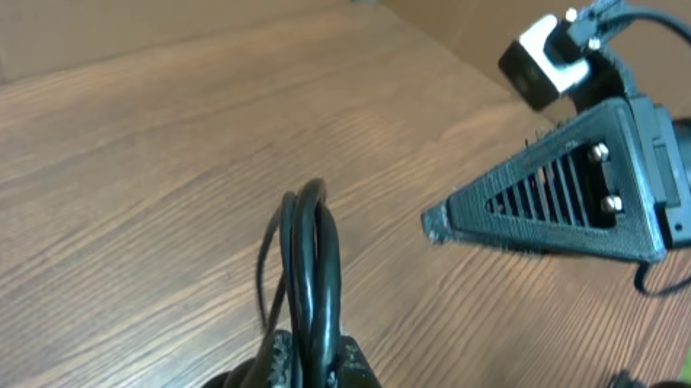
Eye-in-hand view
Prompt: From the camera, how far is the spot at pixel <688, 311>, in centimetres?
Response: It's roughly 65.4 cm from the lens.

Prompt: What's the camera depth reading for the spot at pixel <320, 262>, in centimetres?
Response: 9.3 cm, roughly.

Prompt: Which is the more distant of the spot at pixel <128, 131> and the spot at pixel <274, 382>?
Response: My answer is the spot at pixel <128, 131>.

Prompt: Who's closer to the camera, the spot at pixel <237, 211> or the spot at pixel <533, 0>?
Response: Closer: the spot at pixel <237, 211>

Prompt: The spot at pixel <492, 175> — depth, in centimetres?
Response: Somewhere near 20.4 cm.

